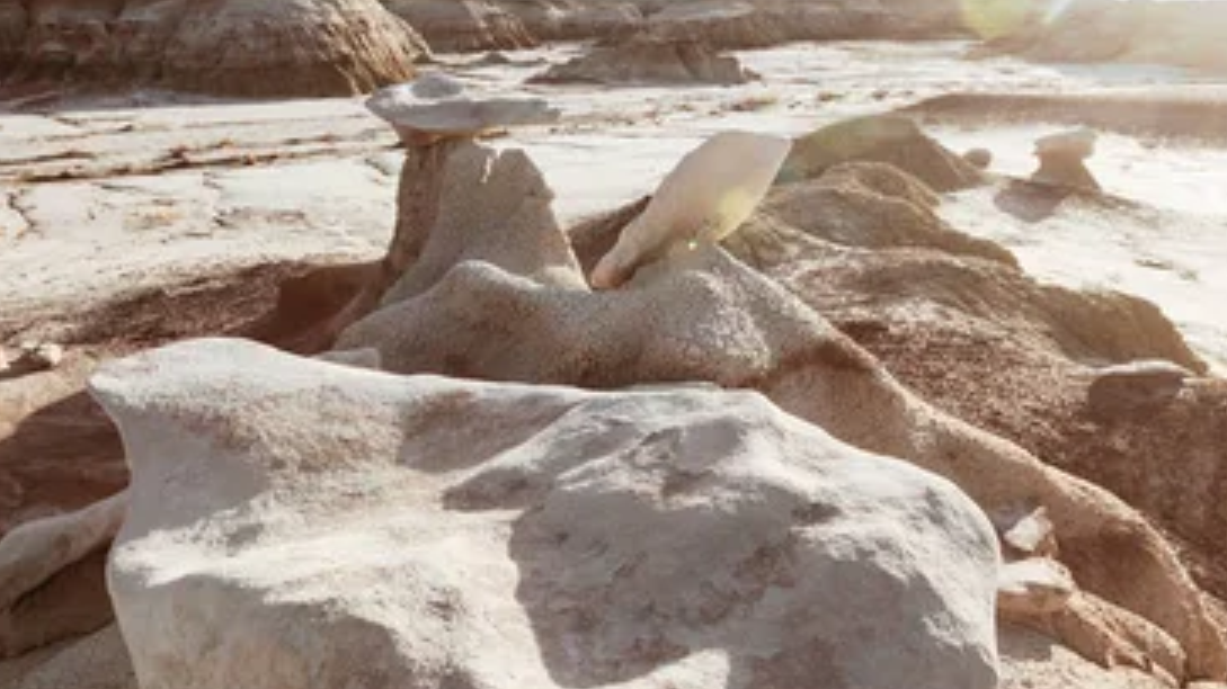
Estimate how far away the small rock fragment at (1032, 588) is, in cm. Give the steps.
Endpoints: (996, 591), (1078, 591)
Real span ≈ 23.6 cm
Span in the image = 1078 − 996 = 82 px
Focal length ≈ 1070 px
Distance = focal length × real span ÷ span in the image = 1070 × 23.6 ÷ 82 = 308.0 cm
